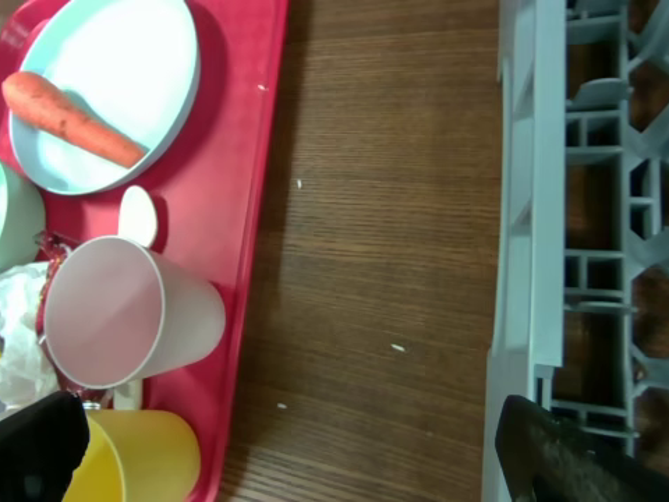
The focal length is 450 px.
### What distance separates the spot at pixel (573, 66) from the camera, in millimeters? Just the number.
261

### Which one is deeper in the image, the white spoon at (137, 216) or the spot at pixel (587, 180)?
white spoon at (137, 216)

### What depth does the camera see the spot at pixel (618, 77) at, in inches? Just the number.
9.4

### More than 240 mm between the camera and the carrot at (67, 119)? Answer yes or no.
Yes

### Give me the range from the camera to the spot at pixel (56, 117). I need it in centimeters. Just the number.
32.2

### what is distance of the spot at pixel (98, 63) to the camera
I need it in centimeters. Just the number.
35.9

